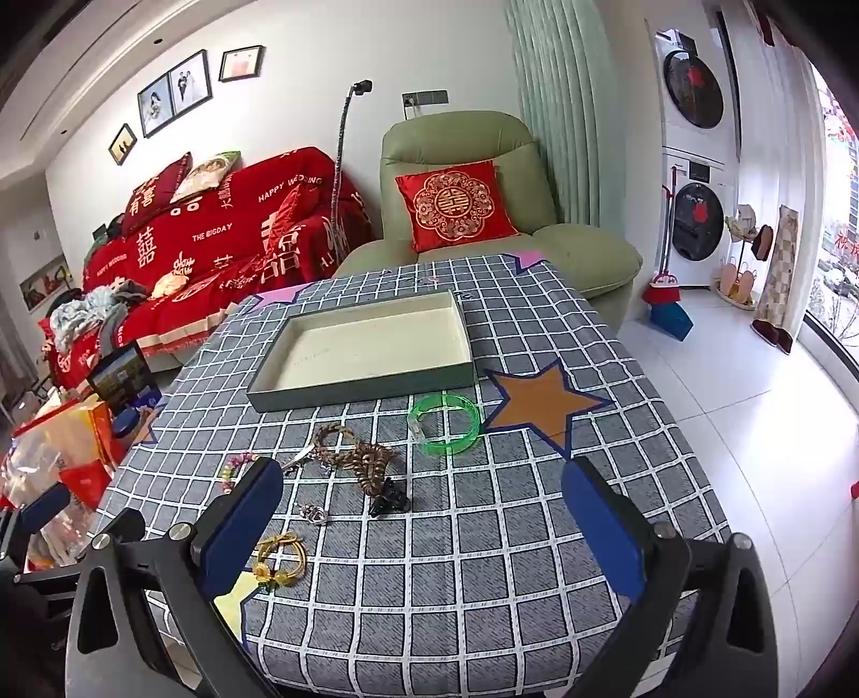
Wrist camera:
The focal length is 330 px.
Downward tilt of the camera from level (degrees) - 34°
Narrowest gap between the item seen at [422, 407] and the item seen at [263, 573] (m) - 0.151m
